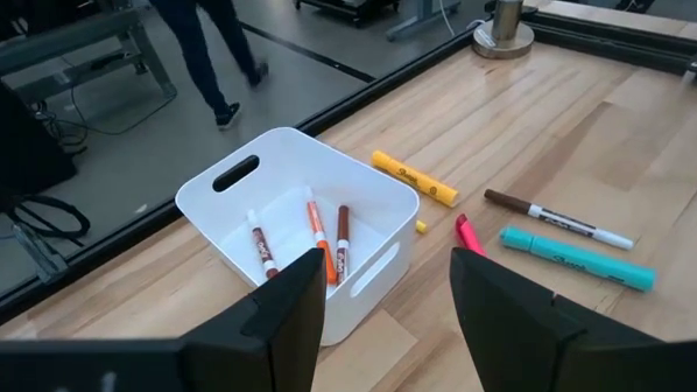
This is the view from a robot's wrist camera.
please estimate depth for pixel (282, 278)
8.4 cm

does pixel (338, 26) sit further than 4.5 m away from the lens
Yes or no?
no

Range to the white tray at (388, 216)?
35.2 cm

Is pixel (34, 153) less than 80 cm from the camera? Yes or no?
no

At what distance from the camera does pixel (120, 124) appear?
236.7 cm

